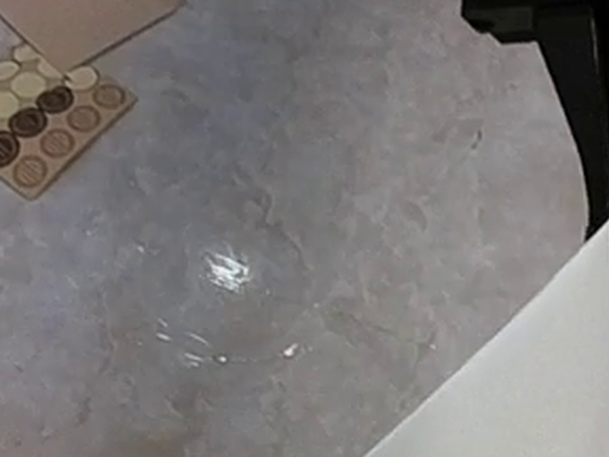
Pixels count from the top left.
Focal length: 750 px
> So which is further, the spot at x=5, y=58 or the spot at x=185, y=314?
spot at x=5, y=58
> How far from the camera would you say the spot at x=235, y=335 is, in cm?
43.7
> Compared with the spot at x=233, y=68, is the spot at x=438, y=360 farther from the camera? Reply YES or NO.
NO
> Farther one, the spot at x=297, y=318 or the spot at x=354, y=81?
spot at x=354, y=81
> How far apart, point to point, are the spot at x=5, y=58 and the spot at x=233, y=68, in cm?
17.8
